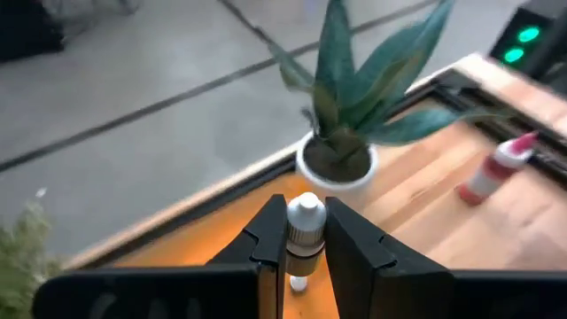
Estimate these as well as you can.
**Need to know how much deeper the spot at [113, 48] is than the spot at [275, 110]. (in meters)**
0.42

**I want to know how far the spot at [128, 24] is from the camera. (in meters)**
2.29

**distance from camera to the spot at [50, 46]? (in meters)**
2.08

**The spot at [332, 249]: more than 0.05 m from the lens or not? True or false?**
True.

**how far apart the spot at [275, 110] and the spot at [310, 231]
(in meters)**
1.62

